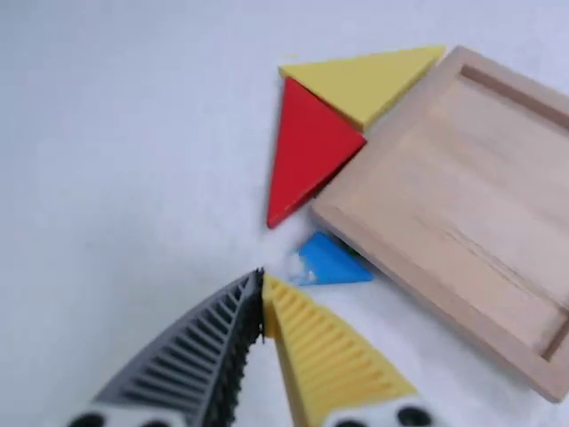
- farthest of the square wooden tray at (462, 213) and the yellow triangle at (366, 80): the yellow triangle
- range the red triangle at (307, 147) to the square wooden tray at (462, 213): 83mm
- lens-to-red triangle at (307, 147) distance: 211mm
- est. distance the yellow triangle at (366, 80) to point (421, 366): 147mm
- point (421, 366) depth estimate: 165mm
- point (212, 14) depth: 287mm
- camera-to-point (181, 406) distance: 78mm
